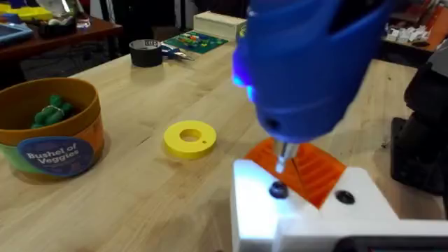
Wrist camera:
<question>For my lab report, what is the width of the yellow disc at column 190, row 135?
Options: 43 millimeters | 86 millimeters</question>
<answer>86 millimeters</answer>
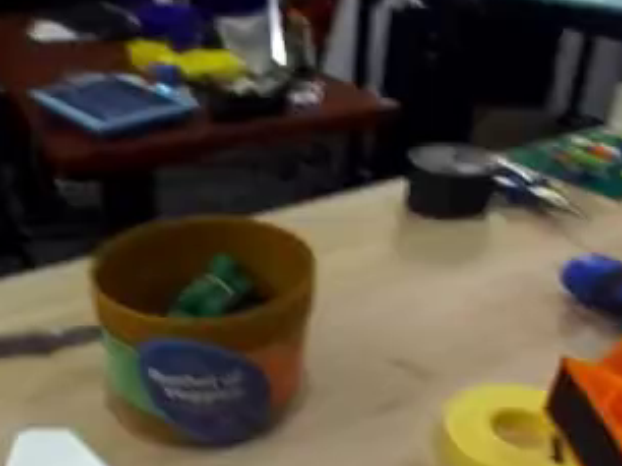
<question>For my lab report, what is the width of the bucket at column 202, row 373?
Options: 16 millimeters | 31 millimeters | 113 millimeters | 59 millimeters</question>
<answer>113 millimeters</answer>
